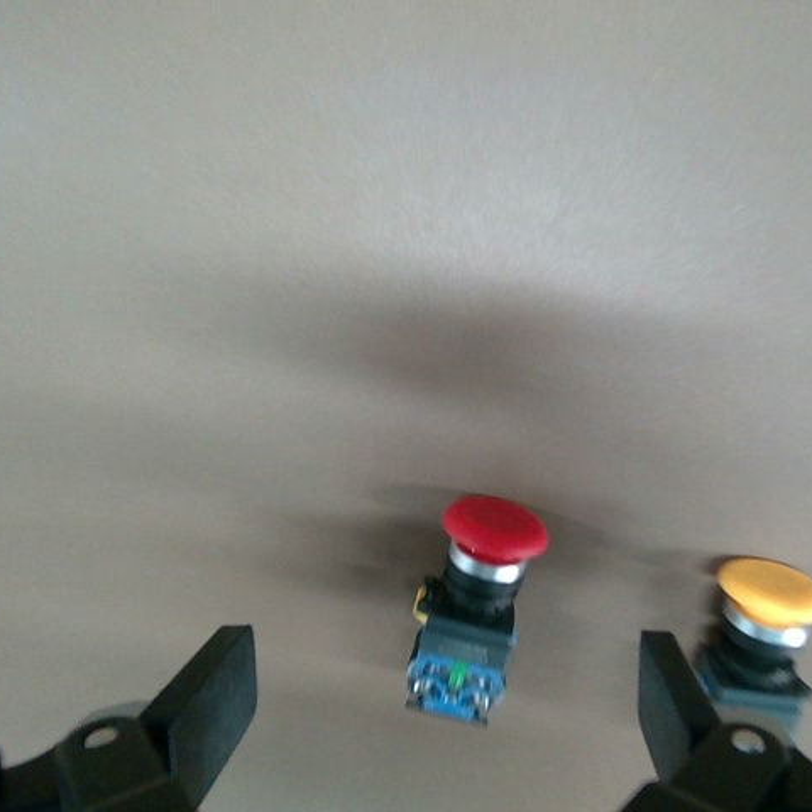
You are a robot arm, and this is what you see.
Does the end effector have to travel left to line up with the yellow-capped button at <775, 596>?

No.

How far does the hand need to go straight ahead to be even with the yellow-capped button at <775, 596>?

7.1 cm.

